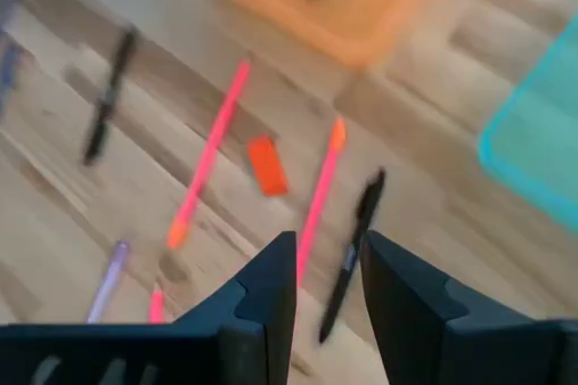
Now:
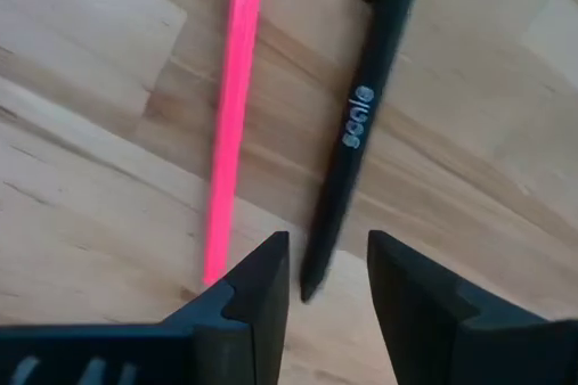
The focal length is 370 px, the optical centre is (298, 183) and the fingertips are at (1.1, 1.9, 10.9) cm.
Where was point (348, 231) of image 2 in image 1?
[346, 311]
